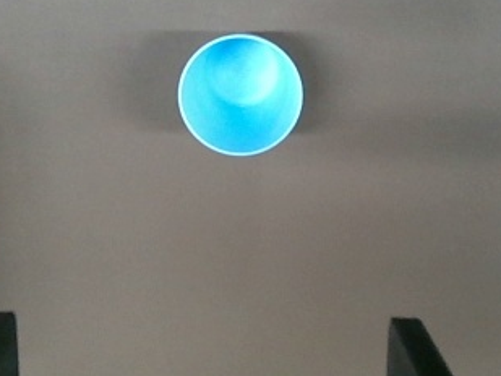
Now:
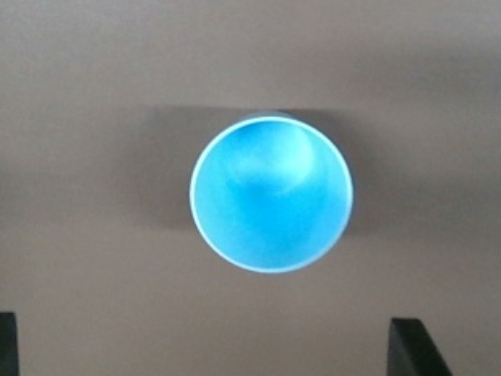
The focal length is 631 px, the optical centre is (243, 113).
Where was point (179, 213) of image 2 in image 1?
[171, 116]
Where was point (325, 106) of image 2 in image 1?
[286, 28]
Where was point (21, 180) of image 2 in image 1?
[44, 95]
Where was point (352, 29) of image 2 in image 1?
out of view
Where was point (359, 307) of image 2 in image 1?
[319, 191]
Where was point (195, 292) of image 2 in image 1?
[187, 182]
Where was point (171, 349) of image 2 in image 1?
[169, 228]
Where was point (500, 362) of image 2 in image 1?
[433, 233]
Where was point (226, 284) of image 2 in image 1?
[212, 175]
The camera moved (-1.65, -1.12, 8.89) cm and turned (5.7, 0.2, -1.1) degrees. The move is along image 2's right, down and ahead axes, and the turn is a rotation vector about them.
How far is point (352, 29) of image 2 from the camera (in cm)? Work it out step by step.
Same point in image 1: out of view, so can't triangulate
Estimated depth ≈ 36.5 cm
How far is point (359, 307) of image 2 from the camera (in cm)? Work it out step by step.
Same point in image 1: (319, 191)
Lens distortion: small
Without the rotation = (319, 191) rotated by (-5.7, -0.2, 1.1) degrees = (316, 257)
Parallax in y = 257 − 307 = -50 px
Pixels from centre = 257 − 113 = 144 px
Depth = (focal length × move down − pixels from centre × move ahead) / parallax = (631 × (-1.12) − 144 × 8.89) / (-50) = (-706.72 − 1280.16) / (-50) = -1986.88 / (-50) = 39.7 cm
